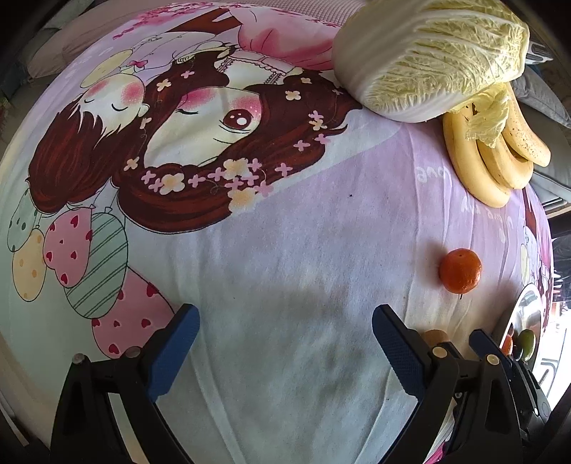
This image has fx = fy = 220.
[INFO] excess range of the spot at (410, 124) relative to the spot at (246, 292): 0.041 m.
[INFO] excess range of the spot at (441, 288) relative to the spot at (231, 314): 0.023 m.
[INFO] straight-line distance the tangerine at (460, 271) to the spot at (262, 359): 0.145 m.
